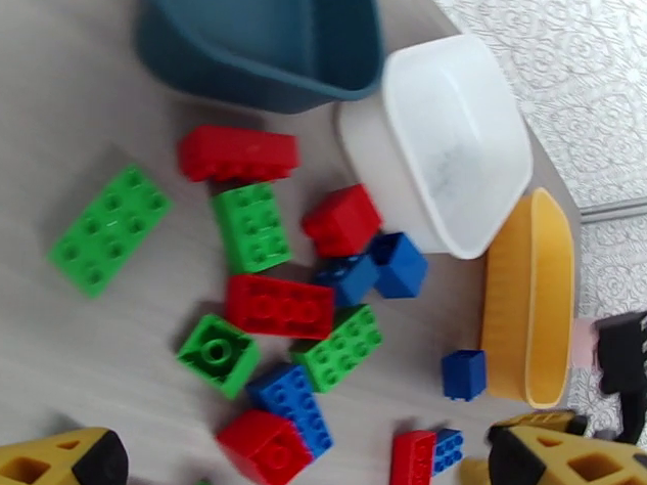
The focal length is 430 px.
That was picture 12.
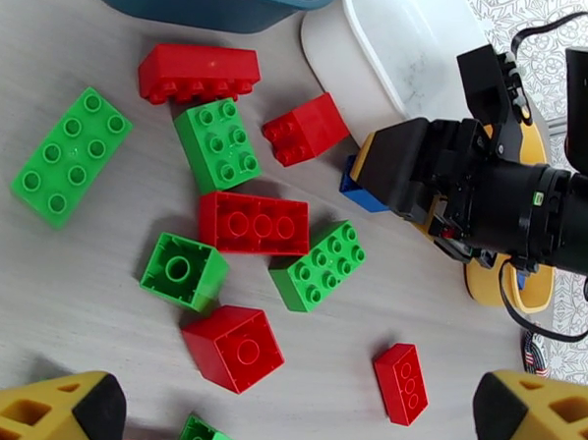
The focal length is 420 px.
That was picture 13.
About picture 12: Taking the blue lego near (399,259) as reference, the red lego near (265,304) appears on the left side in the photo.
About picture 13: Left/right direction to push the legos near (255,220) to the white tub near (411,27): right.
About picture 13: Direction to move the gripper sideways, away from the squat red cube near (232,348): right.
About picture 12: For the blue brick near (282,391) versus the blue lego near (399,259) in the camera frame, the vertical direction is down.
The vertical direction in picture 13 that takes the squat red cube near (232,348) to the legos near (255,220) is up.
